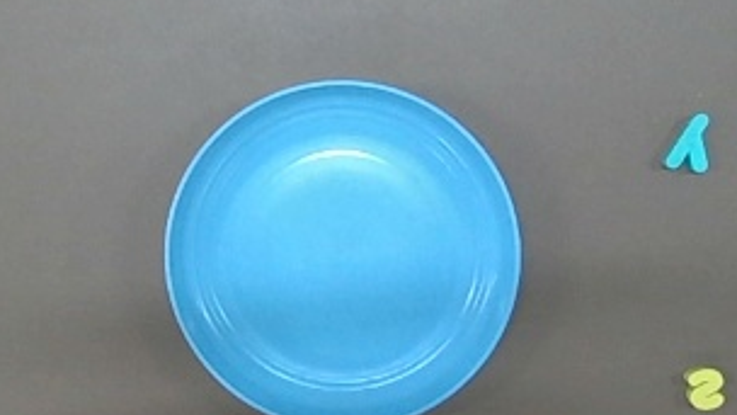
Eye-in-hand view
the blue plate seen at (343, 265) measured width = 20 centimetres
